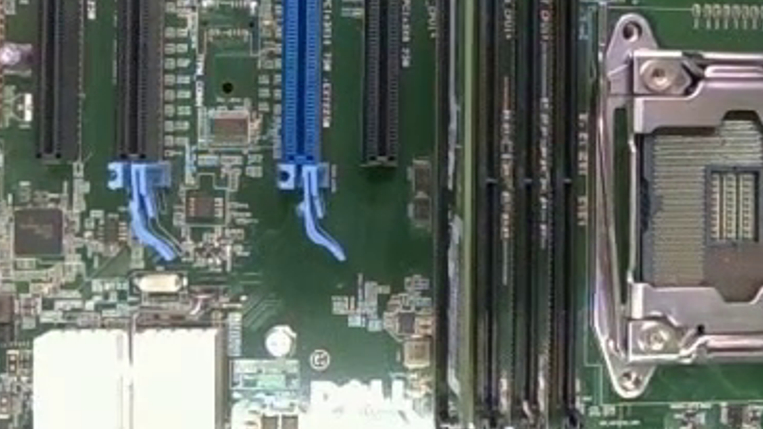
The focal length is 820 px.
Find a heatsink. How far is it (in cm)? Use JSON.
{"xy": [126, 409], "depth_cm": 20.4}
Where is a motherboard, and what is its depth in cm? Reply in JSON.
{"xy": [486, 38], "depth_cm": 21.9}
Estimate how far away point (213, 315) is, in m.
0.213
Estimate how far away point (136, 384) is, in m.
0.205
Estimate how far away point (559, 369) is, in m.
0.219
